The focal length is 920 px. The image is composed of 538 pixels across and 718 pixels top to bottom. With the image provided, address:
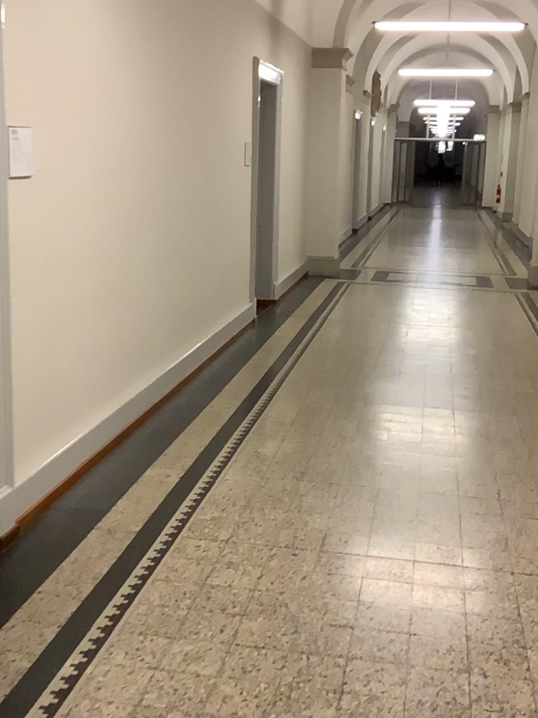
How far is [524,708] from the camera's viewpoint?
9.51ft

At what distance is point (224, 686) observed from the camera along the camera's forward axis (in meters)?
2.97

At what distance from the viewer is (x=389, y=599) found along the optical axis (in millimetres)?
3554

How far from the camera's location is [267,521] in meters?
4.25

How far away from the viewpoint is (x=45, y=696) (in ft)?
9.51

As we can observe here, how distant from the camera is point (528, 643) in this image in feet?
10.7

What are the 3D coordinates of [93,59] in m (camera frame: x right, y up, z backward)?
(-0.88, 1.50, -4.56)

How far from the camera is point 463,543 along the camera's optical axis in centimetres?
407

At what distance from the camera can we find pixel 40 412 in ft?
14.3

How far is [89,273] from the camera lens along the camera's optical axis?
4.71 meters

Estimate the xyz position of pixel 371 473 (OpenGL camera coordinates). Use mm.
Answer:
(538, -596, -4866)

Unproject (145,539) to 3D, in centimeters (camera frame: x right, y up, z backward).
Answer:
(-52, -76, -401)
